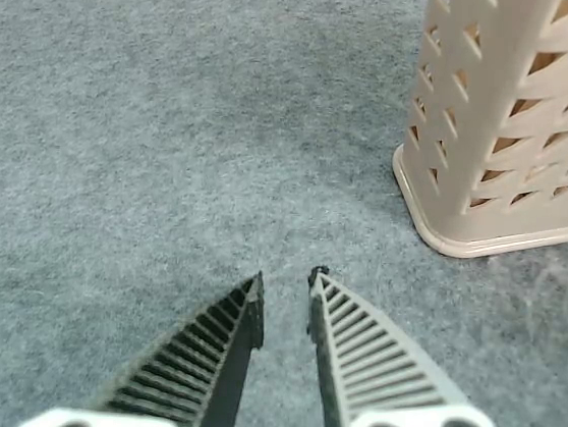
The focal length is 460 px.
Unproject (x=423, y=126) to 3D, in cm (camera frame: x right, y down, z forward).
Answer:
(5.8, -3.6, 19.2)

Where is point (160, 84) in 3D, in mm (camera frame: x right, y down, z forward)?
(-79, -82, 291)

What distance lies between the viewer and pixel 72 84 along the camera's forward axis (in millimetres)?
296

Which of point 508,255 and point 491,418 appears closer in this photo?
point 491,418

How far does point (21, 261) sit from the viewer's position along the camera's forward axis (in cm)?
21.3

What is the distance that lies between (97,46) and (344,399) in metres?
0.32

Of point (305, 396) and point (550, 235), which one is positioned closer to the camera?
point (305, 396)

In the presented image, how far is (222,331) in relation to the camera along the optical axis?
108 mm

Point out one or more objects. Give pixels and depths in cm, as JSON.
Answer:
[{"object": "basket", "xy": [505, 126], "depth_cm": 14.4}]

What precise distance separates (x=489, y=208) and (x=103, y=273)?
165mm

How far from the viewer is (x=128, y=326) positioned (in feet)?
0.62

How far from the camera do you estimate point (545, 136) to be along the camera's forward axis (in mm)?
148

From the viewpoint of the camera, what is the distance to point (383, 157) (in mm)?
240

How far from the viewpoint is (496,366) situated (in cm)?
17.1

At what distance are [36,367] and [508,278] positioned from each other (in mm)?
195

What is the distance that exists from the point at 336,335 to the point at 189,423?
1.50 inches

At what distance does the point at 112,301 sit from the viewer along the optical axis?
197 millimetres

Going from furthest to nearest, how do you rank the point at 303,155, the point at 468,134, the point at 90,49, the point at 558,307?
1. the point at 90,49
2. the point at 303,155
3. the point at 558,307
4. the point at 468,134
